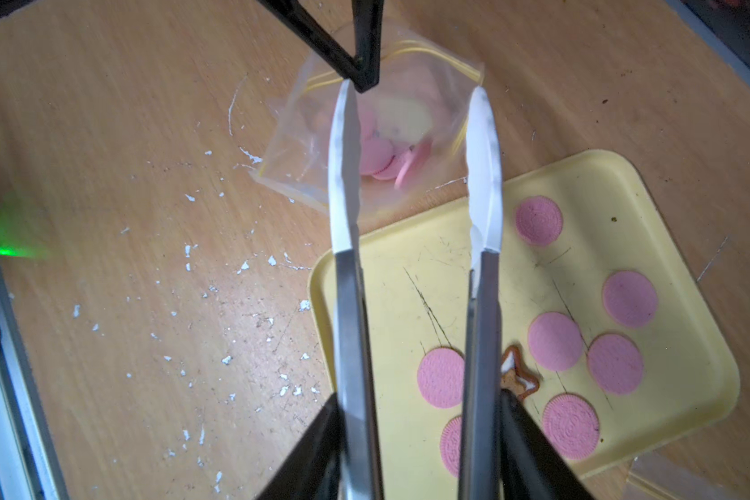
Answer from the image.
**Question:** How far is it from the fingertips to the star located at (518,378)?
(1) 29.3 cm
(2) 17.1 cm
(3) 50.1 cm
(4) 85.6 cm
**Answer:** 2

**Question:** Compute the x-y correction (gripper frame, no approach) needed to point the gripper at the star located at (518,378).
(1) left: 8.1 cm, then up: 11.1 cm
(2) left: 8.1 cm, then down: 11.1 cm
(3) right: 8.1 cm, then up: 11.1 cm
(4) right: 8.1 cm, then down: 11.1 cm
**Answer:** 4

